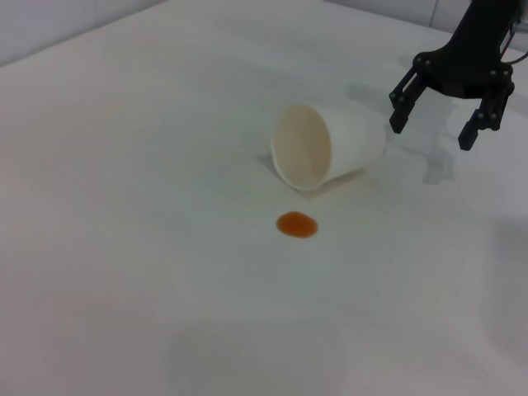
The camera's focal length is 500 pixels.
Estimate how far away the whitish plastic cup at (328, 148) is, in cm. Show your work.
Actual size ≈ 9.4 cm
Opposite edges: (271, 147), (383, 149)
Size in the image = √((383 - 271)² + (149 - 147)²) = 112 px
Distance from the camera = focal length · actual size / size in the image = 500 · 9.4 / 112 = 42.0 cm
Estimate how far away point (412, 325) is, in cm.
32.1
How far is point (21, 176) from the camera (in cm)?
38.1
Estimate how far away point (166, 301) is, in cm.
30.6
